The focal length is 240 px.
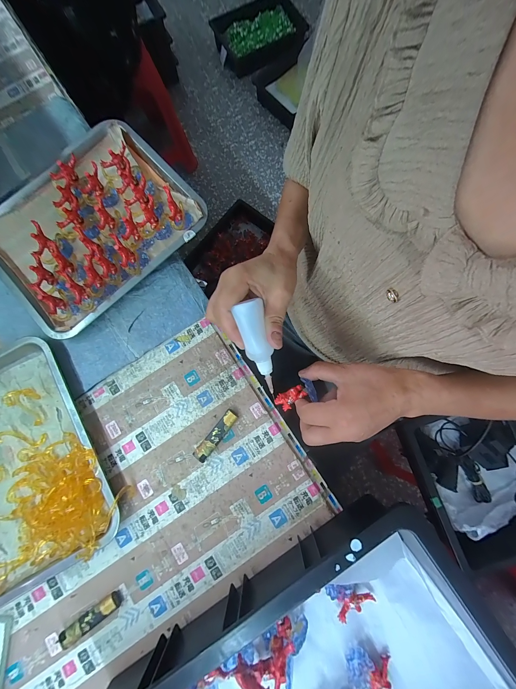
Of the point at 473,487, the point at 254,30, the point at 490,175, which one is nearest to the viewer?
the point at 490,175

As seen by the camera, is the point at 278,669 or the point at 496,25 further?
the point at 278,669

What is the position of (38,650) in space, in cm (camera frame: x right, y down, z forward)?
(-28.2, 39.3, 31.4)

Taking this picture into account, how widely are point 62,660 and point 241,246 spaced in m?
1.173

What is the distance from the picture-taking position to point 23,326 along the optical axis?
38.0cm

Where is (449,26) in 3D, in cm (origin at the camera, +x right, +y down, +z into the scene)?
(10.3, -17.1, 13.2)

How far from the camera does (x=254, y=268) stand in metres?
0.247

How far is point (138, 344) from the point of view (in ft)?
1.233

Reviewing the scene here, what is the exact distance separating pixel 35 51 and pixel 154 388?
73.2 cm

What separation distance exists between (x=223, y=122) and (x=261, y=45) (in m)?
0.385

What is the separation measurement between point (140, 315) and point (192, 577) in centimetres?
37.3

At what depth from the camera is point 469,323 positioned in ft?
0.628

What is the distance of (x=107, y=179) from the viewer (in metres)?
0.400

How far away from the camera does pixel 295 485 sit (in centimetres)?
34.2

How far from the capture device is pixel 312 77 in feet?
0.767

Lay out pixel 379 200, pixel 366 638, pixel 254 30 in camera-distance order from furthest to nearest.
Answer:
pixel 254 30 → pixel 366 638 → pixel 379 200

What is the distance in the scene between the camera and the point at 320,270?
0.310 m

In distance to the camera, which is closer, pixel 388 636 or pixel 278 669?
pixel 278 669

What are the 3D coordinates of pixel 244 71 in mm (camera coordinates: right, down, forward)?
(-69, -1404, 1258)

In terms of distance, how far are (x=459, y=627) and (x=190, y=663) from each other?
0.294m

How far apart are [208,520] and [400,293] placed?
1.215 ft

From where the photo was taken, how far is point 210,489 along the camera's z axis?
1.123ft

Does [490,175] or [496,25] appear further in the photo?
[490,175]
